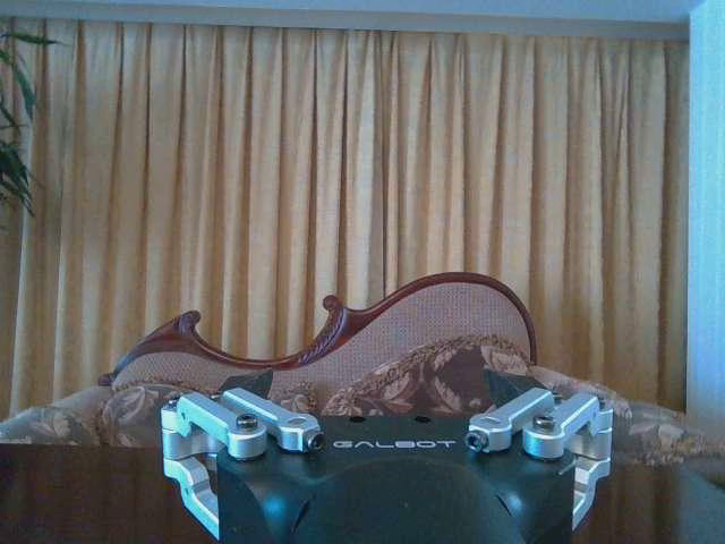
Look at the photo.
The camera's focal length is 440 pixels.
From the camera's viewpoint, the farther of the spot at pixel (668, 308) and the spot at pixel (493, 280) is the spot at pixel (668, 308).
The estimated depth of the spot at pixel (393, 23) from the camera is 222cm.
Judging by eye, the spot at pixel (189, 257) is 228cm from the camera.
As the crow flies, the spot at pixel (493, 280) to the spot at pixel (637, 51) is 164cm.
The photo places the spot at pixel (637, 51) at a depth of 234cm.
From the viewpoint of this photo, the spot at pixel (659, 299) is 229cm away.
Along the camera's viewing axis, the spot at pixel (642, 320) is 231cm out.
